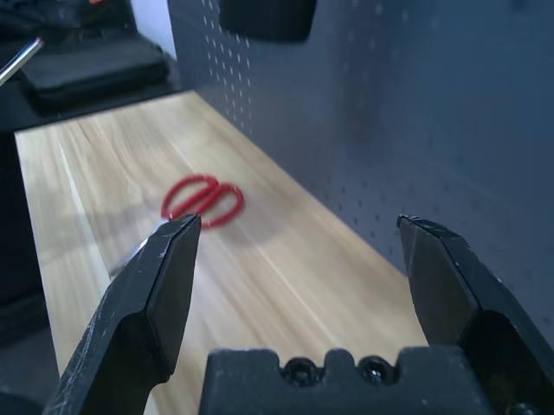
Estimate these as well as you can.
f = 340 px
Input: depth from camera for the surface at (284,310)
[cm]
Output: Roughly 29.4 cm from the viewpoint.
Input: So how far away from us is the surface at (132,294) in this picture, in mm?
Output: Close to 85 mm.
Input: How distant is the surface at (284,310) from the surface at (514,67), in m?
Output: Close to 0.233 m.
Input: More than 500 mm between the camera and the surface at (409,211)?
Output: No
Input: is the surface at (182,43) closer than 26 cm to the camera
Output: No
